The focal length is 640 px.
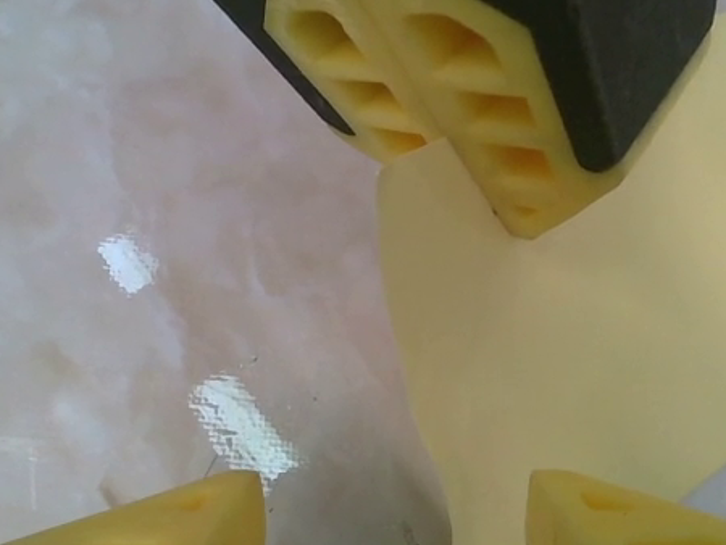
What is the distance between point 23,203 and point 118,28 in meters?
0.055

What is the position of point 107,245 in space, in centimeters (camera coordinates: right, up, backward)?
(-5.9, 0.6, -14.8)

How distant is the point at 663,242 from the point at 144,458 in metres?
0.135

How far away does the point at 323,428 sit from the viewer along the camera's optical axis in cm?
13.8

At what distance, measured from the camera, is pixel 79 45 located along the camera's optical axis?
0.167 m

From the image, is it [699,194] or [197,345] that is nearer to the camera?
[197,345]

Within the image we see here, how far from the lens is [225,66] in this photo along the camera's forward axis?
169 millimetres

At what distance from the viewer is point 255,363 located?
0.142m

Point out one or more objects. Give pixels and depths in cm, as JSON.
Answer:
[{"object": "paper", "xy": [654, 336], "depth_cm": 15.2}]

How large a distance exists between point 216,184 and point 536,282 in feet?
0.268

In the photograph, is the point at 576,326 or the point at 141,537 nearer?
the point at 141,537

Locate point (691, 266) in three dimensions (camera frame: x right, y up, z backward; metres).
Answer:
(0.085, 0.001, -0.160)

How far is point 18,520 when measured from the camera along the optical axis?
12.6 cm

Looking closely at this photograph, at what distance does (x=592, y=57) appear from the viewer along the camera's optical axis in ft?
0.203

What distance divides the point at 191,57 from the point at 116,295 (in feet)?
0.223

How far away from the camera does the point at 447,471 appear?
0.137 metres

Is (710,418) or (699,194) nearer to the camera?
(710,418)

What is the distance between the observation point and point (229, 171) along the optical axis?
0.158 meters
